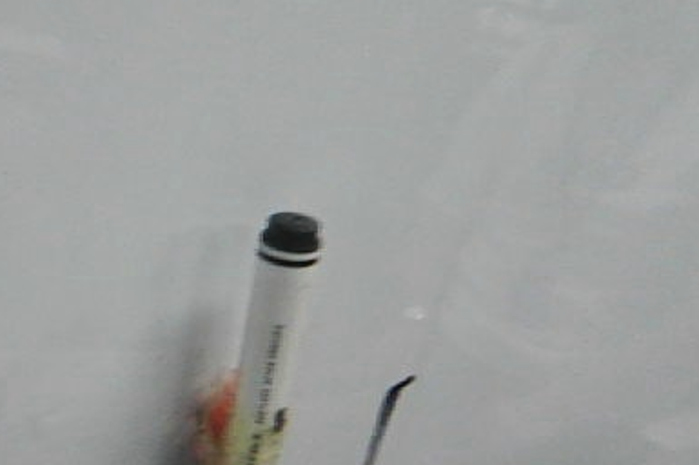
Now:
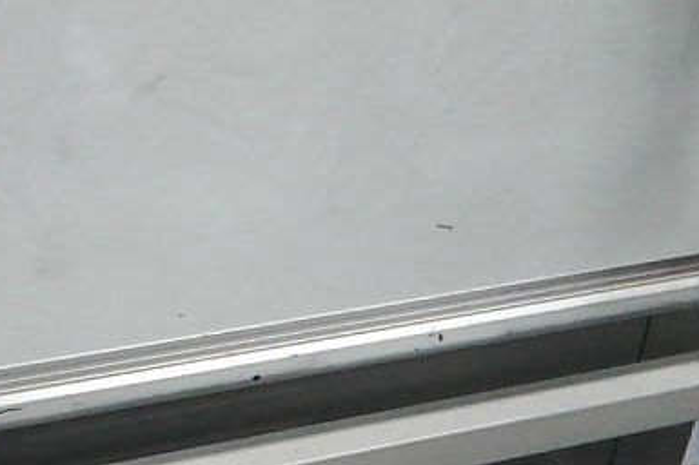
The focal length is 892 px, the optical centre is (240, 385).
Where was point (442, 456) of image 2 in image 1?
out of view
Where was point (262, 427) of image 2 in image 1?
out of view
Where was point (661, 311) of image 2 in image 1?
out of view
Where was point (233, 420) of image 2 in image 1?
out of view
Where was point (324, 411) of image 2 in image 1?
out of view
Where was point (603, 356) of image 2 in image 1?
out of view
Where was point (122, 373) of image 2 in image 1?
out of view
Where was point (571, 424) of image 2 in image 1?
out of view
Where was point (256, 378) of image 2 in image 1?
out of view
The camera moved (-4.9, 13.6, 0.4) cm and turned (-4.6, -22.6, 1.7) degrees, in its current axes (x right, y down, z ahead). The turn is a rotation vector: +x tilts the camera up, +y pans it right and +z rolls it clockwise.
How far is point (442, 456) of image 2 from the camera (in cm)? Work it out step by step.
Match in image 1: out of view, so can't triangulate
Estimated depth ≈ 32.8 cm
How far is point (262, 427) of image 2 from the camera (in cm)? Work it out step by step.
Match in image 1: out of view, so can't triangulate
Estimated depth ≈ 31.5 cm
